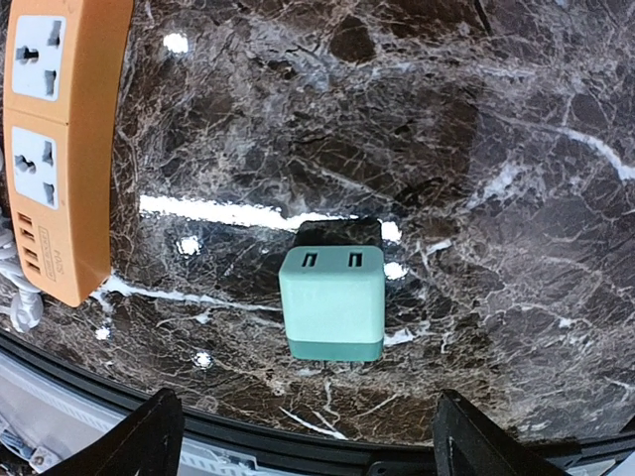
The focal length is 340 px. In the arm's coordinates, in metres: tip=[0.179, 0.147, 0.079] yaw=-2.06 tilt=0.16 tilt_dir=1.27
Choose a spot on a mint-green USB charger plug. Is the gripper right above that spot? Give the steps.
Mint-green USB charger plug: pixel (331, 285)
Spot straight below the gripper: (325, 323)
Offset right in the picture ~ 0.002 m
Offset up in the picture ~ 0.018 m
Picture right, in the arm's axes = (cos(yaw), sin(yaw)) = (cos(-2.06), sin(-2.06)) = (-0.470, -0.883)
Picture up, in the arm's axes = (-sin(yaw), cos(yaw)) = (0.883, -0.470)
Move = offset right * picture right + offset up * picture up = 0.002 * (-0.470, -0.883) + 0.018 * (0.883, -0.470) = (0.015, -0.010) m
Target = tip + move = (0.179, 0.147) + (0.015, -0.010) = (0.194, 0.137) m
Length of the move = sqrt(0.015**2 + (-0.010)**2) = 0.018 m
Lined up (within 0.02 m)? 0.018 < 0.02, so yes
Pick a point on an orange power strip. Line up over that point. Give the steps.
Orange power strip: pixel (64, 44)
Spot straight below the gripper: (325, 323)
Offset right in the picture ~ -0.096 m
Offset up in the picture ~ 0.113 m
Picture right, in the arm's axes = (cos(yaw), sin(yaw)) = (cos(-2.06), sin(-2.06)) = (-0.470, -0.883)
Picture up, in the arm's axes = (-sin(yaw), cos(yaw)) = (0.883, -0.470)
Move = offset right * picture right + offset up * picture up = -0.096 * (-0.470, -0.883) + 0.113 * (0.883, -0.470) = (0.145, 0.032) m
Target = tip + move = (0.179, 0.147) + (0.145, 0.032) = (0.324, 0.179) m
Length of the move = sqrt(0.145**2 + 0.032**2) = 0.148 m
Already lined up (within 0.02 m)? 0.148 >= 0.02, so no
